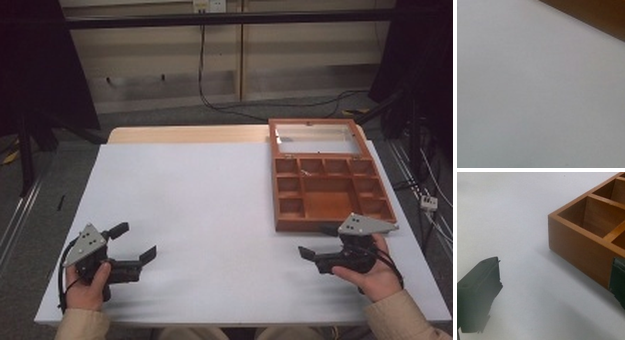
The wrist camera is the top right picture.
Question: Estimate, in the real 3D scene, the distance from pixel column 588, row 140 to the low orange-brown box located at column 603, row 2.
1) 10.3 cm
2) 22.0 cm
Answer: 2

Question: Of pixel column 588, row 140 and pixel column 607, row 56, which has the smaller depth?
1) pixel column 607, row 56
2) pixel column 588, row 140
Answer: 2

Question: Depth of the low orange-brown box located at column 603, row 2 minus depth of pixel column 512, row 149?
1) 30.1 cm
2) 17.4 cm
Answer: 2

Question: Pixel column 586, row 10 vs pixel column 457, row 112: is the first one nearer the camera?
1) Yes
2) No
Answer: 2

Question: the camera and pixel column 504, row 60 less than 60 cm apart?
1) No
2) Yes
Answer: 2

Question: So how far away from us is pixel column 508, row 19 in this picture?
1) 22.2 cm
2) 13.8 cm
3) 35.6 cm
Answer: 3

